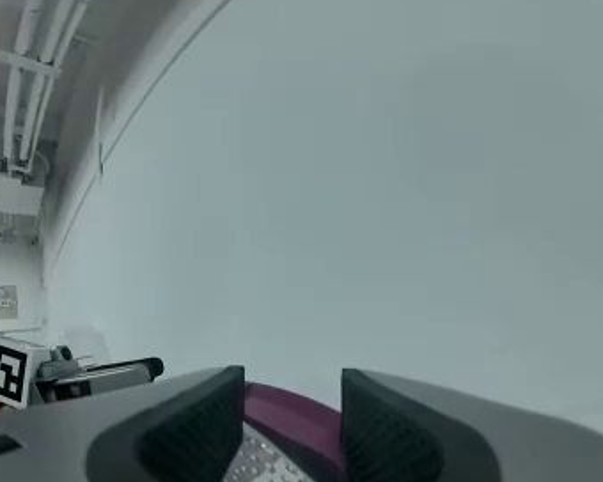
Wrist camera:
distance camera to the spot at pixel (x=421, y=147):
0.34m
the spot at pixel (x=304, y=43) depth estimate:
0.46m
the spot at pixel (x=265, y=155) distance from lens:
0.50m
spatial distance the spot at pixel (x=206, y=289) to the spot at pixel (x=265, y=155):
0.33m
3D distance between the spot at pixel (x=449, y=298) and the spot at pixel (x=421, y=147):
0.20m
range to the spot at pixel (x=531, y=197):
0.26m
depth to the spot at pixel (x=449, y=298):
0.31m
